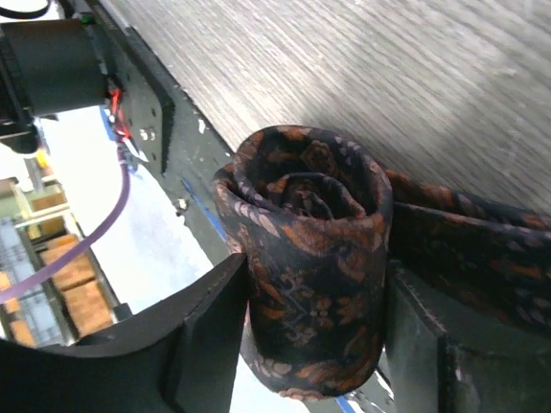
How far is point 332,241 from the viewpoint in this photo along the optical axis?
10.5 cm

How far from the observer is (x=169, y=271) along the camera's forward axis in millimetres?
407

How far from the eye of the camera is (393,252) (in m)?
0.140

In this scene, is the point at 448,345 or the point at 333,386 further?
the point at 333,386

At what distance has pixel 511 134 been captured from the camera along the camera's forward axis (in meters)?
0.100

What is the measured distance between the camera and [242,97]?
0.663 ft

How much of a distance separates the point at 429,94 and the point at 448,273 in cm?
5.5

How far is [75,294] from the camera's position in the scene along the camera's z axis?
3573 millimetres

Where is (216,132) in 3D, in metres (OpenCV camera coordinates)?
(-0.033, -0.042, 0.242)

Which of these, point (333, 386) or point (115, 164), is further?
point (115, 164)

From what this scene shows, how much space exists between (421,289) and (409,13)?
0.077m

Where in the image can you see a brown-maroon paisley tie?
[311,238]

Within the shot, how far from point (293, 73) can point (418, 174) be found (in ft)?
0.221

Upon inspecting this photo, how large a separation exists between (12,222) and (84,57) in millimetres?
3950

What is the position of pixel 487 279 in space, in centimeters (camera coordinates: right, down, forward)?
(6.2, 2.1, 11.5)

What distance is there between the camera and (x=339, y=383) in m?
0.122

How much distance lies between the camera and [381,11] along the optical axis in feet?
0.397

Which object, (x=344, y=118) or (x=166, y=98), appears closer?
(x=344, y=118)
